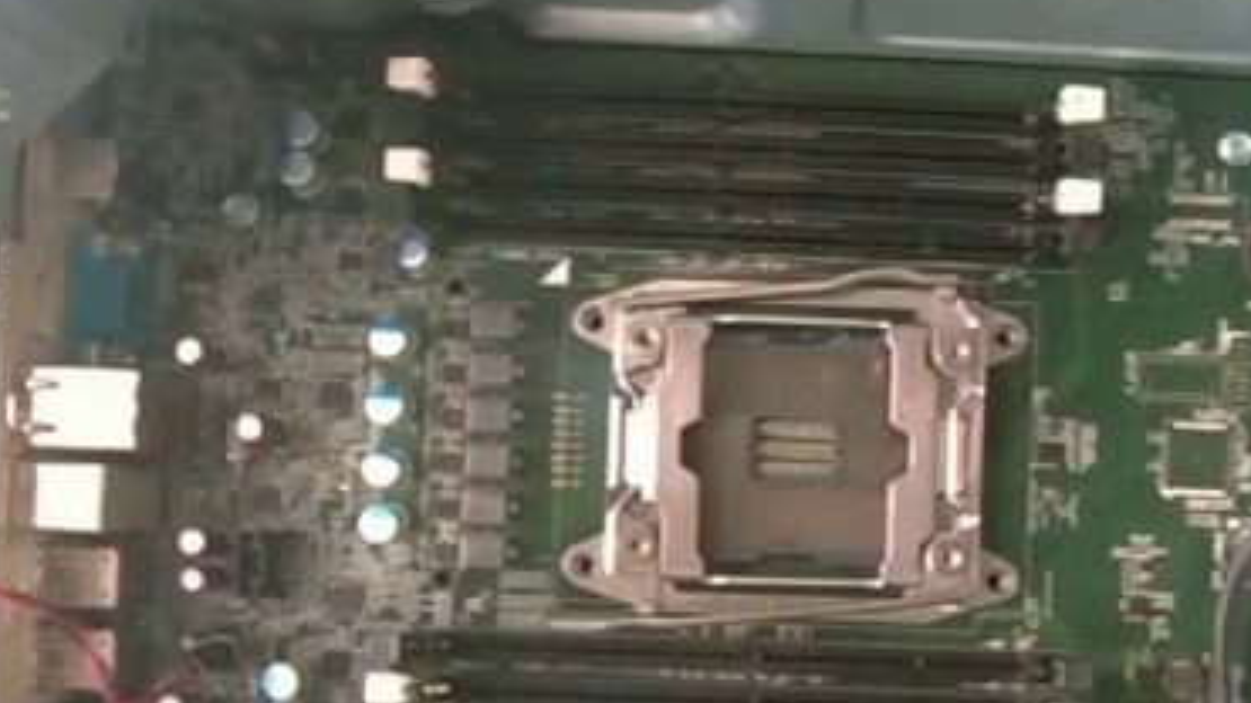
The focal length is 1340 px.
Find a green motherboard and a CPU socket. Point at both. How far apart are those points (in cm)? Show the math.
Green motherboard: pixel (393, 268), depth ~ 30.8 cm
CPU socket: pixel (799, 420), depth ~ 30.6 cm
Difference in the image plane ~ 10.0 cm
Depth difference = 30.8 - 30.6 = 0.2 cm
Distance = sqrt(difference in the image plane**2 + depth difference**2) = sqrt(10.0**2 + 0.2**2) = 10.0 cm
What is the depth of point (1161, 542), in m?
0.309
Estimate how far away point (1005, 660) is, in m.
0.304
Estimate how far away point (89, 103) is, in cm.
29.1
